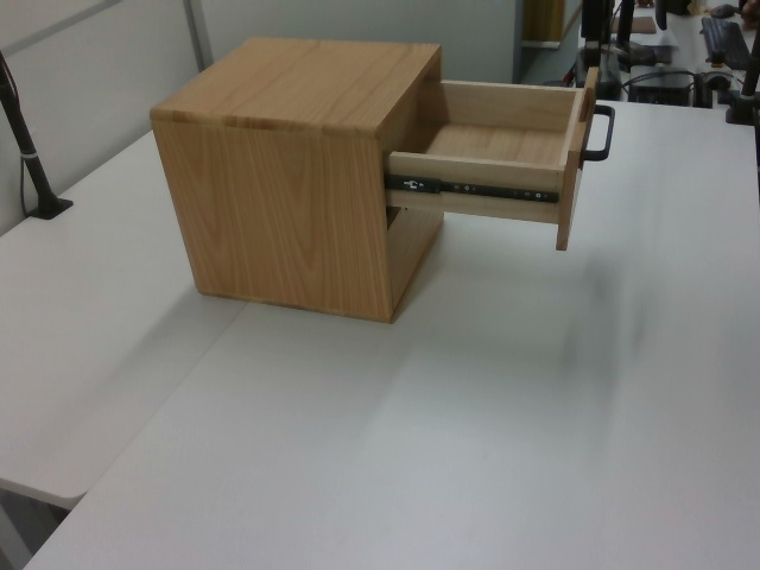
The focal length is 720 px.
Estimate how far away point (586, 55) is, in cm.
101.4
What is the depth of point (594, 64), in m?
1.017
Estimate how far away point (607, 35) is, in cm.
107.7
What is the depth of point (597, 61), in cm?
101.3
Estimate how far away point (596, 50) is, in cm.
99.8
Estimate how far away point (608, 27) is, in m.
1.071
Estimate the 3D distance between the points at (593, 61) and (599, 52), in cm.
1.3
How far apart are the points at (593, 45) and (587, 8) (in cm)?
5.9
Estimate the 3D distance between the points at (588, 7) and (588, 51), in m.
0.064
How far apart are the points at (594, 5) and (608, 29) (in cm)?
13.1
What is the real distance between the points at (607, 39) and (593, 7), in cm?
13.7
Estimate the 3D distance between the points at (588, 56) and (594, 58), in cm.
0.9
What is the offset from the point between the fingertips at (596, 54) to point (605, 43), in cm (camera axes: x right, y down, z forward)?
2.1, -2.5, 2.9
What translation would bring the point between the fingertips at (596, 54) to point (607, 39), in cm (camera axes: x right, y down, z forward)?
2.3, -2.9, 2.5
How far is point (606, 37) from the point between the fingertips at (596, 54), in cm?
4.5
